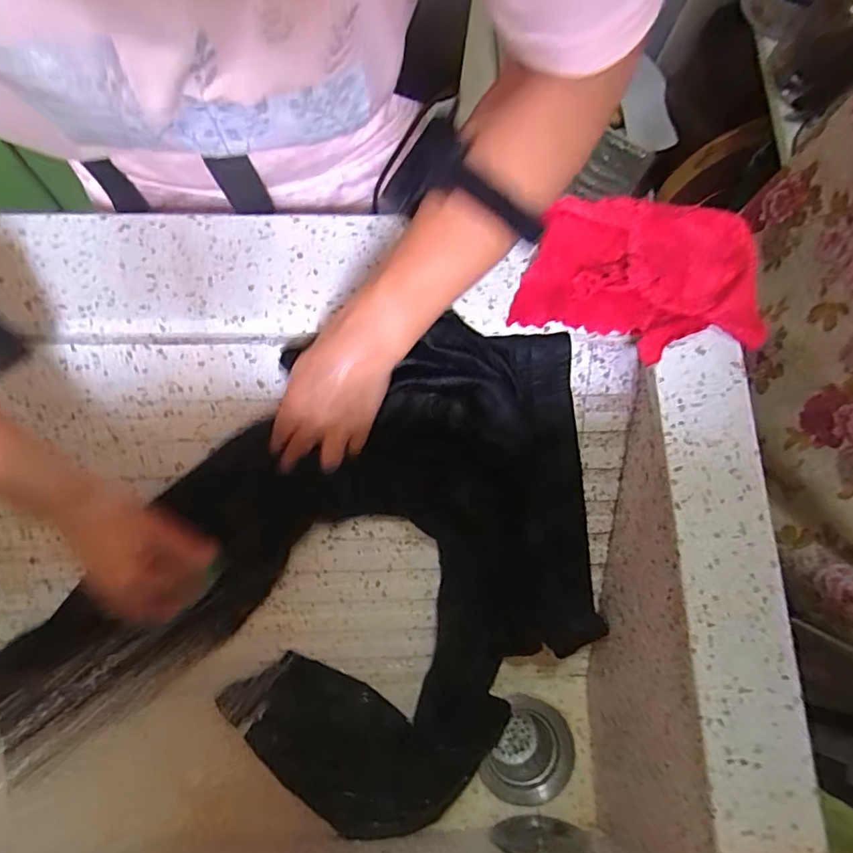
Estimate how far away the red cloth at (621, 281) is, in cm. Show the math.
Endpoints: (513, 298), (766, 331)
Actual size ≈ 21.6 cm
Apparent size = √((766 − 513)² + (331 − 298)²) = 255 px
Focal length ≈ 520 px
Distance from the camera = focal length × actual size ÷ apparent size = 520 × 21.6 ÷ 255 = 44.0 cm
